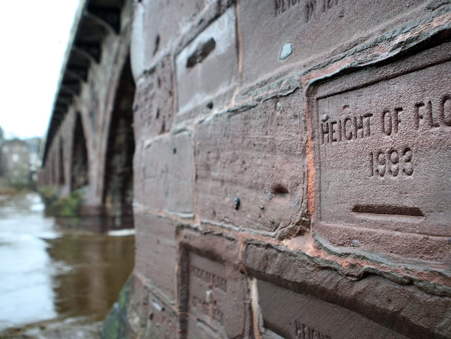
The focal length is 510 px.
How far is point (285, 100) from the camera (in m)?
1.232
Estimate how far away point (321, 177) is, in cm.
115.9
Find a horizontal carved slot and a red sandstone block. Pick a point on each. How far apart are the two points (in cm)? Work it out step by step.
Horizontal carved slot: at (387, 210), depth ≈ 104.8 cm
Red sandstone block: at (418, 156), depth ≈ 100.3 cm
Gap in the image plane ≈ 11.9 cm
Depth gap = 104.8 − 100.3 = 4.5 cm
Total distance = √(gap in the image plane² + depth gap²) = √(11.9² + 4.5²) = 12.7 cm
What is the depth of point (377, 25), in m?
1.059
